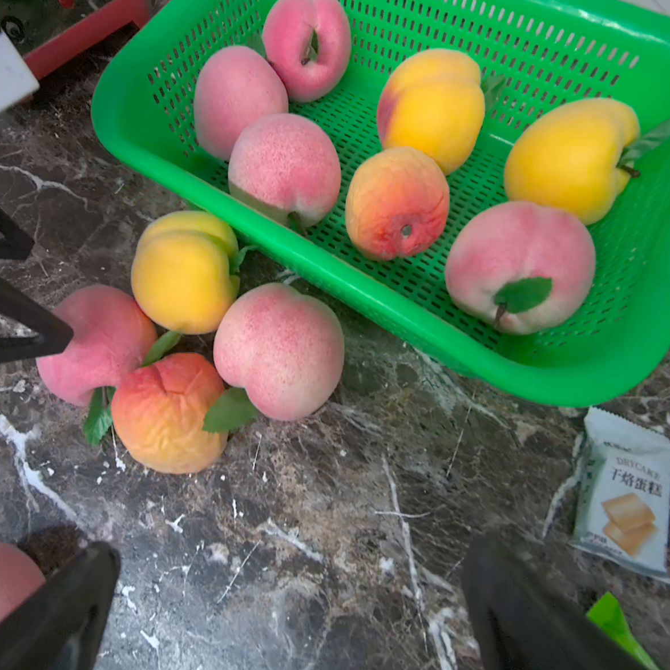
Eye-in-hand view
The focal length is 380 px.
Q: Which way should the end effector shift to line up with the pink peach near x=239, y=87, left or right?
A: Hmm, left.
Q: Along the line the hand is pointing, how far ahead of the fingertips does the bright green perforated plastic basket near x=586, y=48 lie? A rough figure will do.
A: About 26 centimetres.
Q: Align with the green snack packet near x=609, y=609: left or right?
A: Easy: right.
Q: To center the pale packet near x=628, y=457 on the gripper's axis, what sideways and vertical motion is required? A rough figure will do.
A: Go 21 centimetres right and 8 centimetres down.
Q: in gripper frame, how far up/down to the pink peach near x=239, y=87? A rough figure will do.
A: Move the gripper 12 centimetres up.
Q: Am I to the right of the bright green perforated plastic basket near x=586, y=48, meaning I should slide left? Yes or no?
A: No
